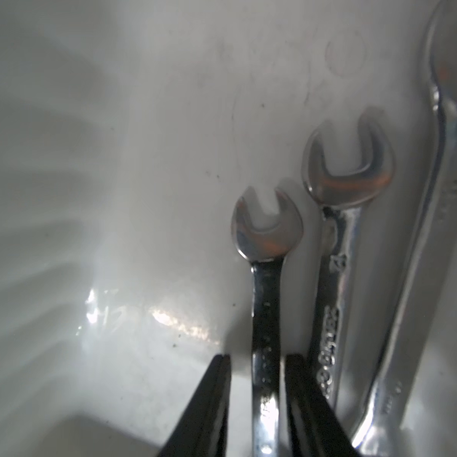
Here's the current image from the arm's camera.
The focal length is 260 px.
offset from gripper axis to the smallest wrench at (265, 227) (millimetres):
right by 7 / up by 49
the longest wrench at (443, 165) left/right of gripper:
right
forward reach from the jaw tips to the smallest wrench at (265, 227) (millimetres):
14
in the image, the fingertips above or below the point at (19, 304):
below
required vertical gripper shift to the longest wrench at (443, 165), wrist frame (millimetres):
up by 69
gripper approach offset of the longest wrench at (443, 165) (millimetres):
13
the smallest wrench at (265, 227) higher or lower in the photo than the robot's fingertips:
higher
